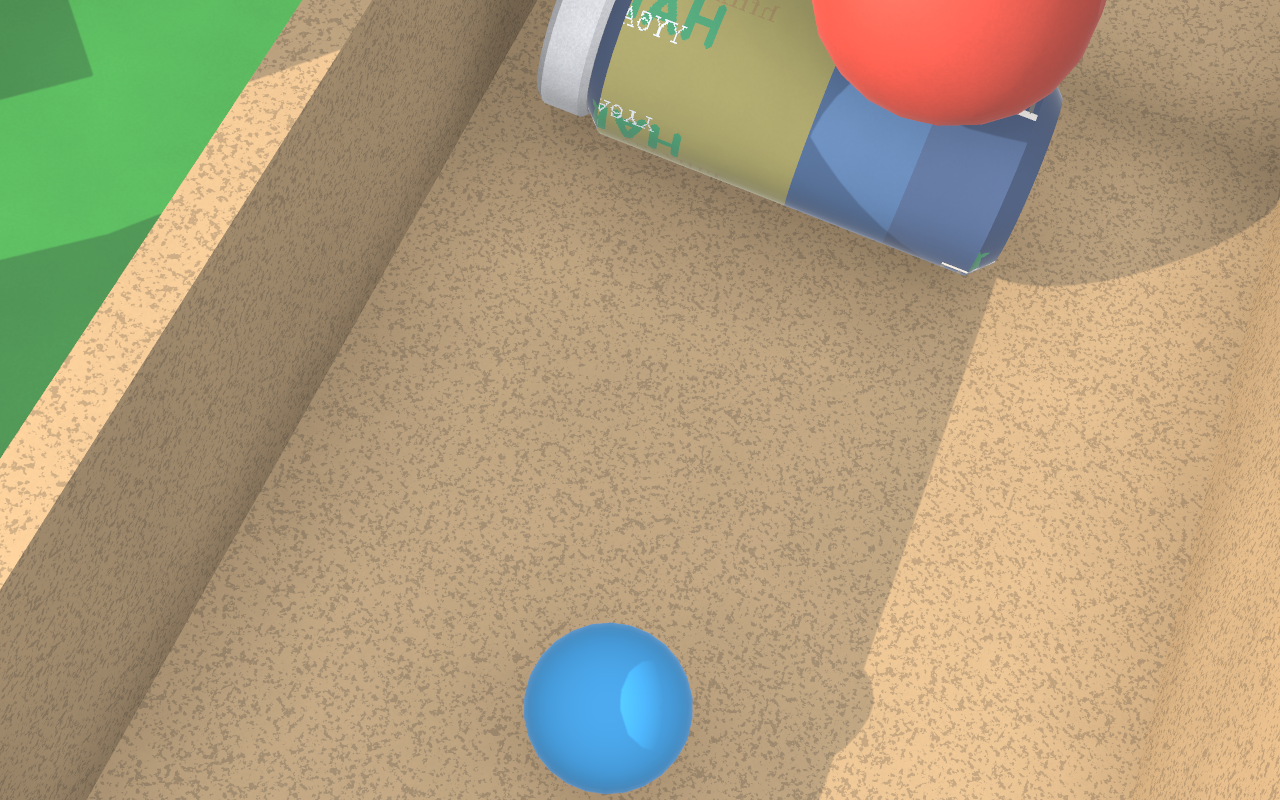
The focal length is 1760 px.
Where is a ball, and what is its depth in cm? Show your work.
Position in the image: (608, 708)
Endpoints: (524, 708), (692, 708)
Size in pixels = 692 − 524 = 168 px
Physical size ≈ 3.9 cm
Distance = focal length × physical size / size in pixels = 1760 × 3.9 / 168 = 40.9 cm
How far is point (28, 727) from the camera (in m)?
0.352
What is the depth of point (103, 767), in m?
0.413
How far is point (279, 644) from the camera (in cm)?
43.4
